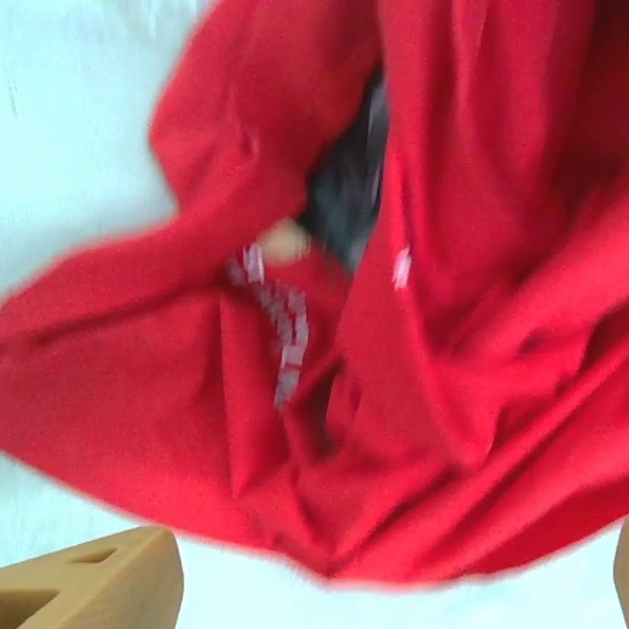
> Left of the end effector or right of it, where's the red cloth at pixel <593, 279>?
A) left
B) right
B
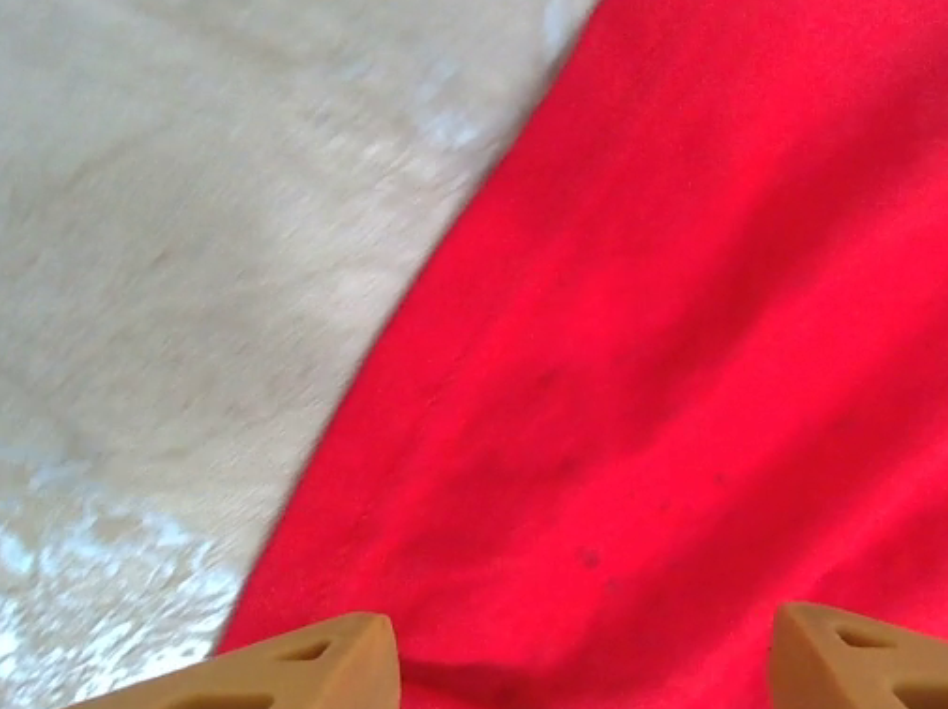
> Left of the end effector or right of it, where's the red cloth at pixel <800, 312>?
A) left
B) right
B
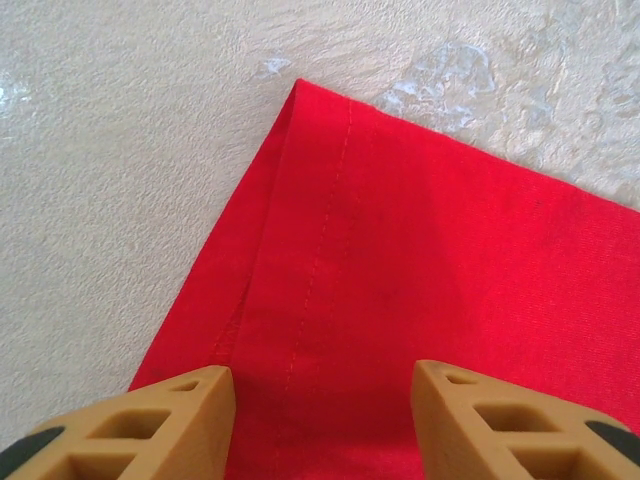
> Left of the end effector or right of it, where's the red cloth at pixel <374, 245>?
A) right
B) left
A
